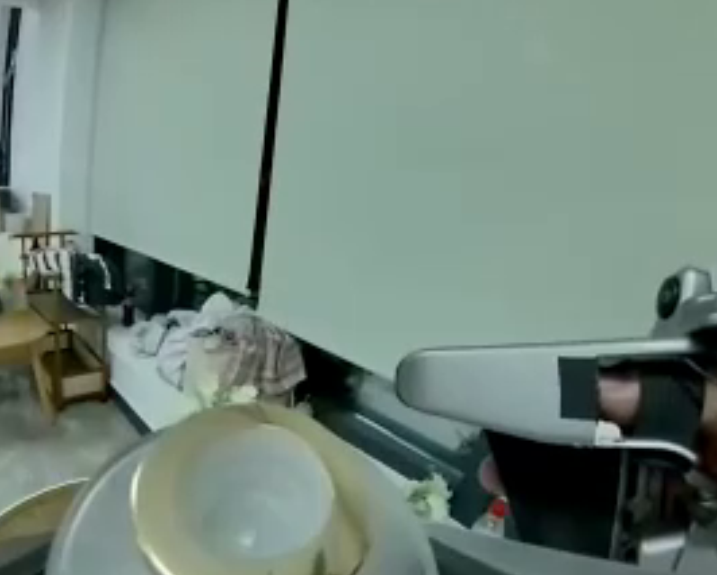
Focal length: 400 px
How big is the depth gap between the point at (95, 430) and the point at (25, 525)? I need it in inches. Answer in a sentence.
The front-to-back separation from the point at (25, 525) back to the point at (95, 430) is 37.8 inches.
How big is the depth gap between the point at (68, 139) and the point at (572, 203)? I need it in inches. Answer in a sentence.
The front-to-back separation from the point at (572, 203) back to the point at (68, 139) is 51.3 inches.
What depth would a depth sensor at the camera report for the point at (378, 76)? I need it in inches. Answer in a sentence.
The point at (378, 76) has a depth from the camera of 40.7 inches.
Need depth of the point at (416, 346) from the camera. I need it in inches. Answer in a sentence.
The distance from the camera to the point at (416, 346) is 39.7 inches.
